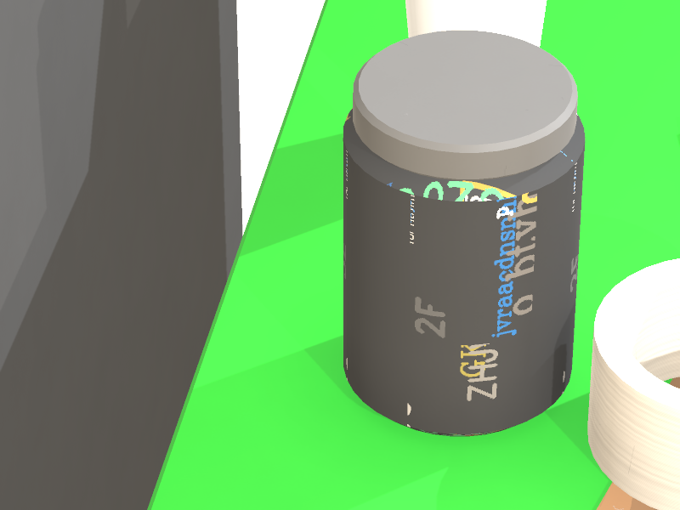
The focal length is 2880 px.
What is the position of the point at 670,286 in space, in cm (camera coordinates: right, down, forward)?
(12.2, 1.2, 106.4)

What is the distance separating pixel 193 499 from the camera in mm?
1037

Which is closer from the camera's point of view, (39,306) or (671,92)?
(671,92)

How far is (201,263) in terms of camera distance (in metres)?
1.721

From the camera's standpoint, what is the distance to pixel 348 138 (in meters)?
1.026

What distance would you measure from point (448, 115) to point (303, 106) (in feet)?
0.822

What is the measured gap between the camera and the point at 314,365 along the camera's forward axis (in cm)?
110.0

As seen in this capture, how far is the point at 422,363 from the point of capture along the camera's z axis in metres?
1.041

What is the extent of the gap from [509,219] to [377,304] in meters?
0.065

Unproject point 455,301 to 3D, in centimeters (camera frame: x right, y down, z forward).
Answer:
(4.1, 1.6, 102.1)

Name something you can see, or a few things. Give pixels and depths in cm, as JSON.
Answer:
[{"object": "jar", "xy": [461, 231], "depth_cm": 100.4}]

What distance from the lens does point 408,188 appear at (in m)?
1.001

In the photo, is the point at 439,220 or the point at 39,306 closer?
the point at 439,220

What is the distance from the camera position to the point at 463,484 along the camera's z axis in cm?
104.3

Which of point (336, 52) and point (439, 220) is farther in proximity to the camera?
point (336, 52)

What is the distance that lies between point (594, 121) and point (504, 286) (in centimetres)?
23.4

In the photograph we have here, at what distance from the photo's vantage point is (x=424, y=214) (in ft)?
3.289

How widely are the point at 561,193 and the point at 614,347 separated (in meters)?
0.060
